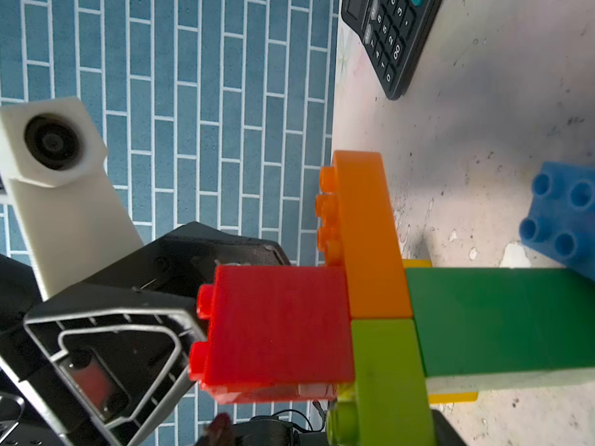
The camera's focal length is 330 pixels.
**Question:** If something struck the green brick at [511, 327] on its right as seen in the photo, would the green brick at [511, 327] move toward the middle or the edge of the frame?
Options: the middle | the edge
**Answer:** the middle

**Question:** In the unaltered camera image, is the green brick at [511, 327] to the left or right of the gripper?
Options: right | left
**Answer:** right

